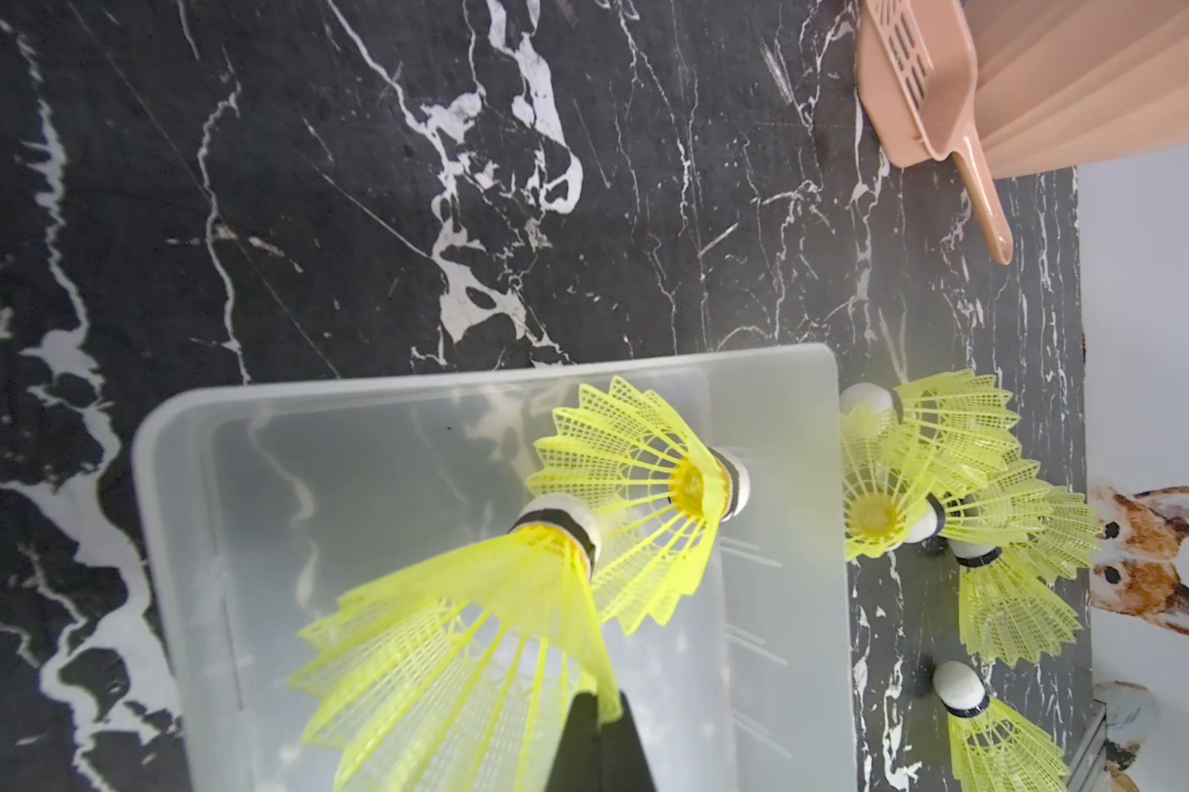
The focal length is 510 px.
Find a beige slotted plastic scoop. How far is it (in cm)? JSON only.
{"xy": [915, 44], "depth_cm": 29.3}
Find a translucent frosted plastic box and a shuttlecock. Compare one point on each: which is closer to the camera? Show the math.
Translucent frosted plastic box: pixel (304, 486), depth ~ 12.9 cm
Shuttlecock: pixel (1011, 771), depth ~ 30.5 cm
Depths: 12.9 < 30.5
Answer: translucent frosted plastic box
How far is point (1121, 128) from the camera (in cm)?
27.1
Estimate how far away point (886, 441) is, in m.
0.231
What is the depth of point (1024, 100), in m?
0.285
